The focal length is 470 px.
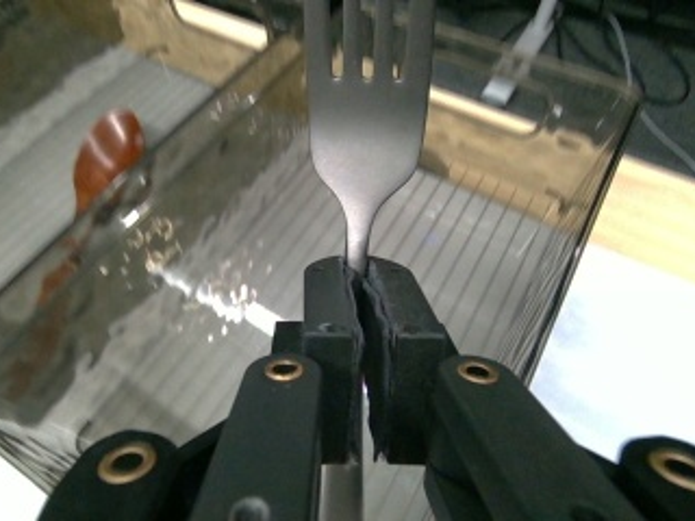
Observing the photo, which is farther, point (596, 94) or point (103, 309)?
point (596, 94)

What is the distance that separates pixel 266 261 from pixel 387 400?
185mm

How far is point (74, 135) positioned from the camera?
0.30 meters

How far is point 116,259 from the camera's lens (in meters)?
0.20

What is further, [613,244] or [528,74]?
[613,244]

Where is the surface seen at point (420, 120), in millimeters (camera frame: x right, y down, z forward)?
(14, -27, 93)

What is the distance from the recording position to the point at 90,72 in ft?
1.04

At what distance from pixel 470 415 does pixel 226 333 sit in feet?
0.61

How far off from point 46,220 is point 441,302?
23.4 cm

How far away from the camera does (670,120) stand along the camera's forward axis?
1219 millimetres

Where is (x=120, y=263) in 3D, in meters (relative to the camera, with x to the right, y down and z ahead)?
(-0.104, 0.002, 0.206)

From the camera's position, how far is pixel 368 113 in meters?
0.09

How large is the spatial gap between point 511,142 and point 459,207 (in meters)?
0.04

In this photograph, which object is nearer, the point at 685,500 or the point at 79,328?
the point at 685,500

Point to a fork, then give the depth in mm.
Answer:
(368, 118), 92 mm

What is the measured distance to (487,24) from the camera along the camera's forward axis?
1454 millimetres

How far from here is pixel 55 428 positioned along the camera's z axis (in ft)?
0.68

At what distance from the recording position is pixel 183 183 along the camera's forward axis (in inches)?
8.61
